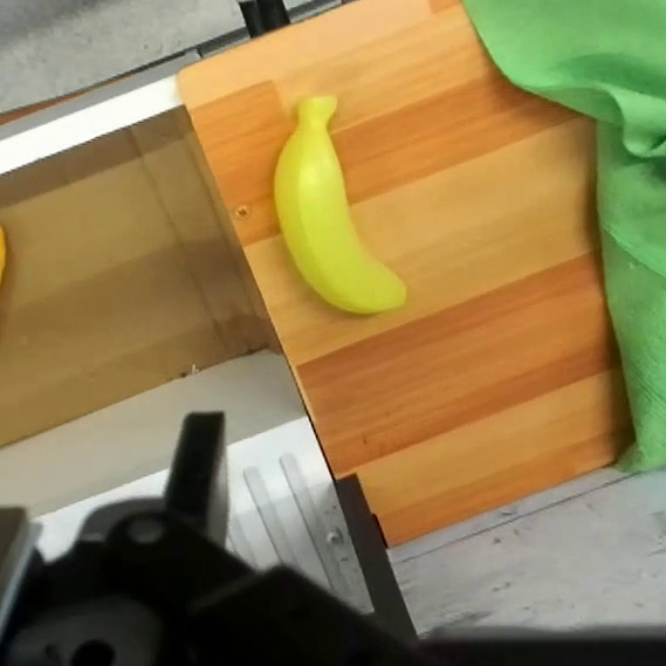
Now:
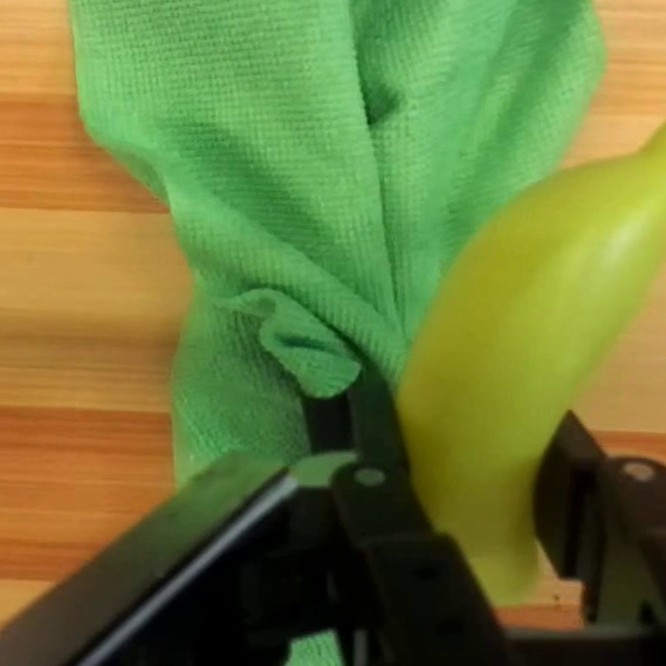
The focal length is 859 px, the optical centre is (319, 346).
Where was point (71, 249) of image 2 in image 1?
[504, 172]
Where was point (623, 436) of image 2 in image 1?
out of view
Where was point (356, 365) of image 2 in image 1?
out of view
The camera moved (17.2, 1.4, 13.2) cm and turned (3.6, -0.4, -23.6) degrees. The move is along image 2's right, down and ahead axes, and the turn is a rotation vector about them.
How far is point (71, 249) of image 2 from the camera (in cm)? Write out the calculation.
Same point in image 1: (504, 172)
Lens distortion: small
With the camera's turn undone = (504, 172) rotated by (-3.6, 0.4, 23.6) degrees = (552, 315)
Parallax in x = 552 - 71 = 481 px
Pixels from centre = 552 - 319 = 233 px
Depth = (focal length * move right - pixels from centre * move ahead) / parallax = (859 * 17.2 - 233 * 13.2) / 481 = (14774.8 - 3075.6) / 481 = 11699.2 / 481 = 24.3 cm
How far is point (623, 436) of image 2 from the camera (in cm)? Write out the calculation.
Same point in image 1: out of view, so can't triangulate
Depth by eye: about 25.7 cm
